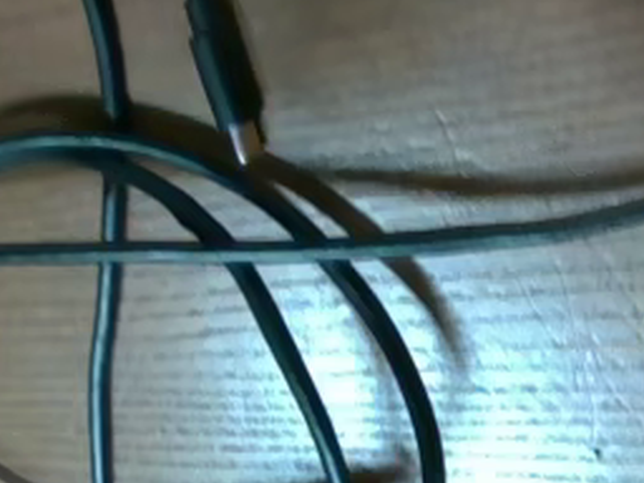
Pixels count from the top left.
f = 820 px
Please tell me the depth of pixel column 599, row 174 as seen from the camera. 15.3 centimetres
Looking at this photo, what's the depth of pixel column 511, row 33? 14.9 centimetres
What's the depth of pixel column 300, row 184 in this frame? 16.6 centimetres
Give me the range from the camera to pixel column 33, row 360. 19.3 centimetres
